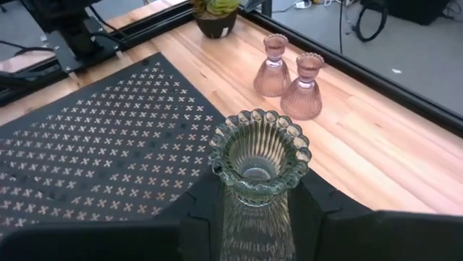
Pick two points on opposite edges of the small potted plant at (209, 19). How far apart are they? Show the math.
Physical size ≈ 8.9 cm
Edge pixels: (195, 19), (235, 19)
Apparent size = 235 - 195 = 40 px
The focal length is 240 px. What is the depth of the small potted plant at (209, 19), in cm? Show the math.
Depth = focal length · physical size / apparent size = 240 · 8.9 / 40 = 53.4 cm
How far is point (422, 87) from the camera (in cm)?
155.0
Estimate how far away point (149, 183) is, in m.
0.19
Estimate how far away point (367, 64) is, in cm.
173.5
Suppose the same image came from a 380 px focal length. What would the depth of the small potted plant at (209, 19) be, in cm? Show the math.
Depth = focal length · physical size / apparent size = 380 · 8.9 / 40 = 84.5 cm
